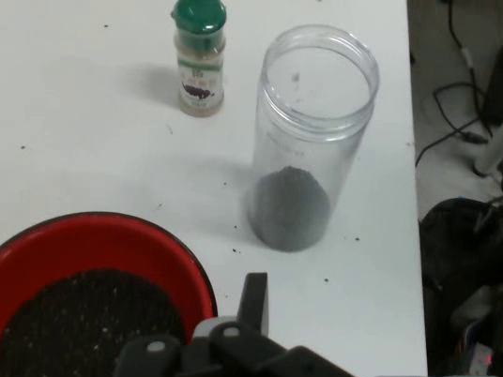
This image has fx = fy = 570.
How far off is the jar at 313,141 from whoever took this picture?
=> About 0.304 m.
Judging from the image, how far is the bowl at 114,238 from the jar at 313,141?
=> approx 0.163 m
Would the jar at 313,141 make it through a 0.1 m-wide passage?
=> Yes.
